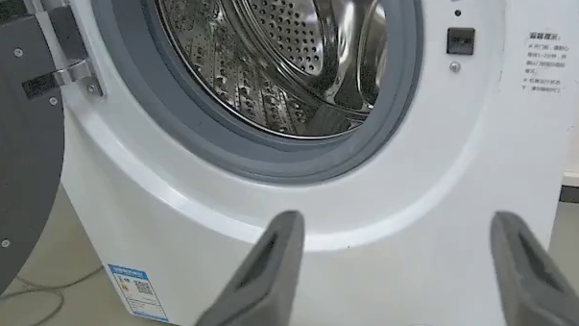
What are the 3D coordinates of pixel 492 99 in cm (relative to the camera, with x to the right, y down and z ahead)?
(16.7, -5.4, 37.3)

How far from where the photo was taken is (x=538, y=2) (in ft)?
1.045

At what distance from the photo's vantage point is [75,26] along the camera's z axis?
1.804 feet

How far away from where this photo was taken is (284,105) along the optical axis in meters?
0.853

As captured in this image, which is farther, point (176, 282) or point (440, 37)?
point (176, 282)

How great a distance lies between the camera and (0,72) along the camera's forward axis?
501 mm

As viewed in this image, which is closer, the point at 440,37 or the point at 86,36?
the point at 440,37

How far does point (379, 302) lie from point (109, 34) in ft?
1.356

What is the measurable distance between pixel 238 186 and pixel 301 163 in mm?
96

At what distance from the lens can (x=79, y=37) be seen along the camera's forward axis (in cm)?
55.5

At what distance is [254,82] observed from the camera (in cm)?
83.5

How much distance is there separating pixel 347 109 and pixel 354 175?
1.365 ft

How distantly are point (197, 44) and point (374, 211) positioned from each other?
421 millimetres

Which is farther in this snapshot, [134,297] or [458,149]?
[134,297]

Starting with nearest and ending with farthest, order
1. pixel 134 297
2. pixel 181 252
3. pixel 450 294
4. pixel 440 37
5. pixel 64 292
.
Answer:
pixel 440 37, pixel 450 294, pixel 181 252, pixel 134 297, pixel 64 292

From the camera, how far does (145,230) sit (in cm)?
66.4

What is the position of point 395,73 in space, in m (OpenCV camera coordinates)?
(0.093, -0.079, 0.412)

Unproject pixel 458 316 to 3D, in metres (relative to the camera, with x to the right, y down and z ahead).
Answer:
(0.191, 0.176, 0.505)

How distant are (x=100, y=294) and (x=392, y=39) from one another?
0.754 meters

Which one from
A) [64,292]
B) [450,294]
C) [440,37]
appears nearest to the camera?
[440,37]

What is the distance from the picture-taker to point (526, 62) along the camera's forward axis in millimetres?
340

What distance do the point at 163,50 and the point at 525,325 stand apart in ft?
1.866

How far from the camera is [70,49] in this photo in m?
0.557
